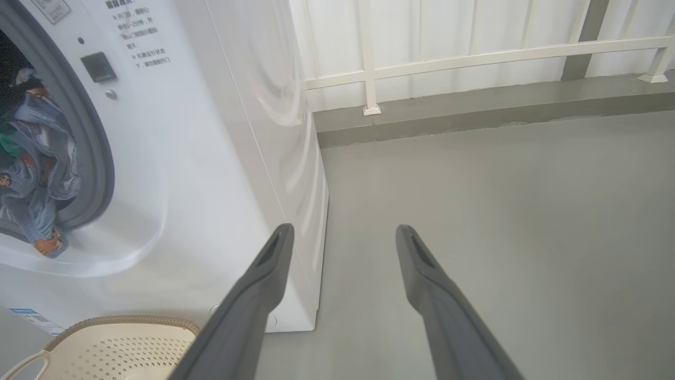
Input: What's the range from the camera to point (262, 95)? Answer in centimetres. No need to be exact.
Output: around 32 cm
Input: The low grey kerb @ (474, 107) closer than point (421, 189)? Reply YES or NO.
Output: NO
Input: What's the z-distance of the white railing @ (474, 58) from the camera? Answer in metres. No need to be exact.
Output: around 0.96 m
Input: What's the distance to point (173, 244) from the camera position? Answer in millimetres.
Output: around 322 mm
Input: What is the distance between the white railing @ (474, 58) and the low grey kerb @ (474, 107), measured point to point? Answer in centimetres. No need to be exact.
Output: around 18 cm
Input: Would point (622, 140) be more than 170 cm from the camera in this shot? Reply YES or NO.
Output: NO
